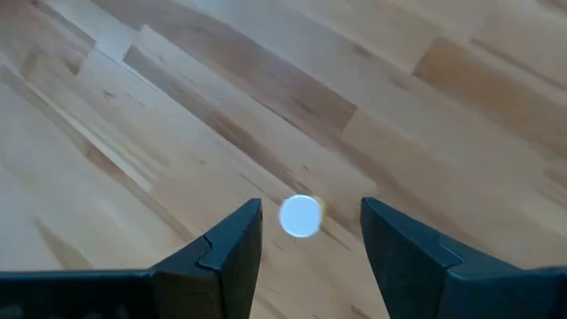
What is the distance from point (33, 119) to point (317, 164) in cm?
32.2

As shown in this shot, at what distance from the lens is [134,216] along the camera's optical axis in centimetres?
28.3

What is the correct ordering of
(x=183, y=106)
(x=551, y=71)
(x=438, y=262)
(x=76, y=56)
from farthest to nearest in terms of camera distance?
(x=76, y=56), (x=183, y=106), (x=551, y=71), (x=438, y=262)

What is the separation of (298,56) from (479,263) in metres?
0.229

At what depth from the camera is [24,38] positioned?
340mm

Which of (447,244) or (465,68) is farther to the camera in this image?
(465,68)

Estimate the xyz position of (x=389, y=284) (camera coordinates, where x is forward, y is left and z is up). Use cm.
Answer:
(8.2, -3.0, -3.6)

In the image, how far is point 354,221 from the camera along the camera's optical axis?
9.17 inches

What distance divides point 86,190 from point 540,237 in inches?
15.68

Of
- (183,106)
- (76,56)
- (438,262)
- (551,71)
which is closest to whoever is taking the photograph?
(438,262)

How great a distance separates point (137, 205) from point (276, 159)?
14.6 centimetres

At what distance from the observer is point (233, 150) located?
264 millimetres

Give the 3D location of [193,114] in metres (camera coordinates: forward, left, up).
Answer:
(0.277, 0.085, 0.043)

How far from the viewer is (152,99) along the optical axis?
0.290 metres

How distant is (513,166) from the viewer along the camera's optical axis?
0.686ft

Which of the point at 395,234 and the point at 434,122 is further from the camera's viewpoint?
the point at 434,122

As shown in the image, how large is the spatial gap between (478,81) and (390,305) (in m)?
0.210

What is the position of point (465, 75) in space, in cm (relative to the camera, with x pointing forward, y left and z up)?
(22.3, -14.2, 6.6)

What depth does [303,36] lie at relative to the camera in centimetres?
25.8

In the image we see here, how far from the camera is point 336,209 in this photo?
0.778ft

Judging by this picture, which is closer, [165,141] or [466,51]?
[466,51]

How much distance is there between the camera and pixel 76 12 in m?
0.325

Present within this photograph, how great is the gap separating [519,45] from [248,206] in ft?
0.812
